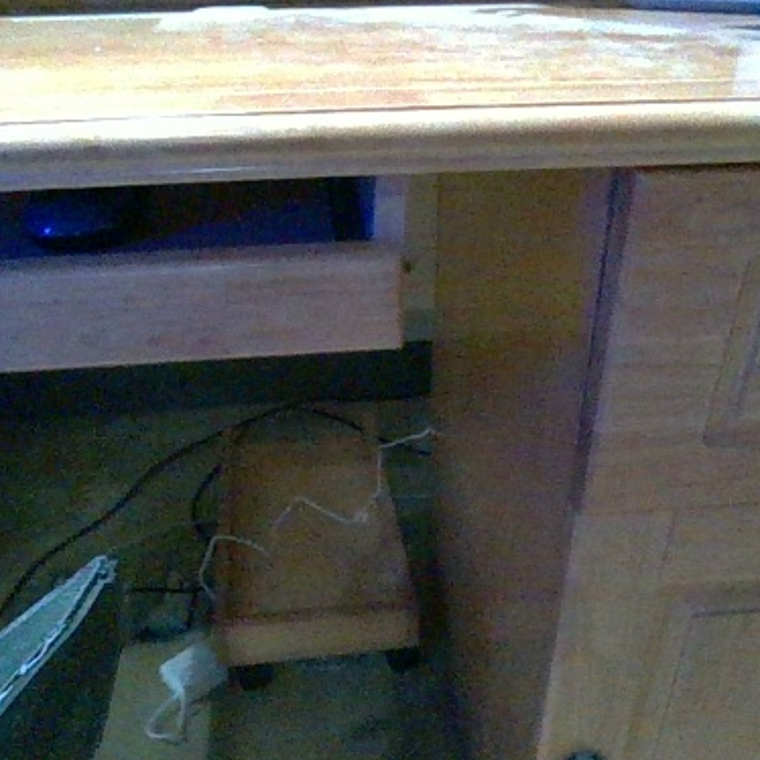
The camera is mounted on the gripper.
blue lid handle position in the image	Not in view.
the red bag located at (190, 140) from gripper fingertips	Not in this picture.
